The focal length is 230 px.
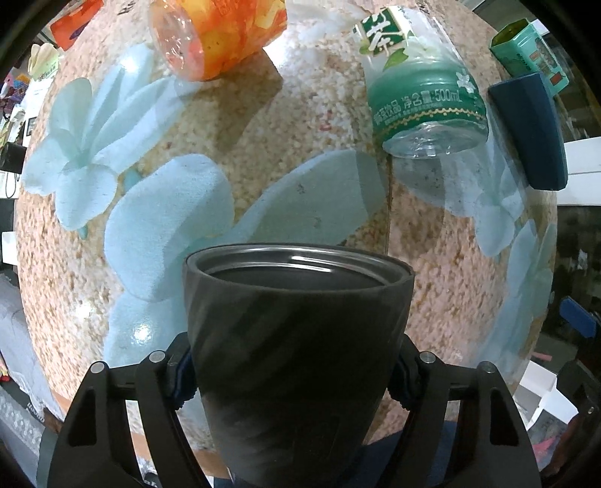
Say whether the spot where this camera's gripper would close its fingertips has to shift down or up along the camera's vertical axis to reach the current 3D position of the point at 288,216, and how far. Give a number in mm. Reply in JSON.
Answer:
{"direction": "up", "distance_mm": 52}

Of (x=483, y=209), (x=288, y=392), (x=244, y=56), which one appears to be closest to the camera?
(x=288, y=392)

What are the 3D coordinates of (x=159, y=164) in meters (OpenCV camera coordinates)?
(-0.077, -0.048, 0.108)

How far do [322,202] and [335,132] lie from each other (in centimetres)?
4.2

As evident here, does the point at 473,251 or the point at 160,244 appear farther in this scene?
the point at 473,251

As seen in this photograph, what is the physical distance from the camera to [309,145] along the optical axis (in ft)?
0.38

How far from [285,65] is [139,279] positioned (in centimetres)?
15.7

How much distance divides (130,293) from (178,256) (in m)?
0.04

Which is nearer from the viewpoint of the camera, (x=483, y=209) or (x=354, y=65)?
(x=354, y=65)

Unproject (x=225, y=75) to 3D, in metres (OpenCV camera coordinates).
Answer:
(-0.043, -0.106, 0.106)

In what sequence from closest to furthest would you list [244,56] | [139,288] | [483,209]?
[244,56] < [139,288] < [483,209]

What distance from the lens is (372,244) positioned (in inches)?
4.93

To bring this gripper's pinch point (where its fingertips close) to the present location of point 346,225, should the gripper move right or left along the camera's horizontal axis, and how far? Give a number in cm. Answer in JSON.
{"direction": "right", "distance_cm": 2.7}

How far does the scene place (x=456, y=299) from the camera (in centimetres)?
13.8

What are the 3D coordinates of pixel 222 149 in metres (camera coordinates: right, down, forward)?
(-0.039, -0.053, 0.111)

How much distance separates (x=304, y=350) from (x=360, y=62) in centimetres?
16.8

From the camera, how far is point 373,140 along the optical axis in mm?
120

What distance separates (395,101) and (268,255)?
0.09m

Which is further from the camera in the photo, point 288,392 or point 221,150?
point 221,150

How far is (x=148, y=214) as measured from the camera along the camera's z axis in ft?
0.36

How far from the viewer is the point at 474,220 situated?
0.13 m

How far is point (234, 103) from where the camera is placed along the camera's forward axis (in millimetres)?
109

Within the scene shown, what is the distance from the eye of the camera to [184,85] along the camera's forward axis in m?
0.10

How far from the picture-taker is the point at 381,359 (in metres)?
0.06

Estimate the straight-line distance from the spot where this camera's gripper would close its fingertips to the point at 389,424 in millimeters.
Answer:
141

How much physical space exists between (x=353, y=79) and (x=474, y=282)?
0.17 metres

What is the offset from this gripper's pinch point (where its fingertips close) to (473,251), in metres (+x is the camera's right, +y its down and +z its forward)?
(0.133, -0.034, 0.005)
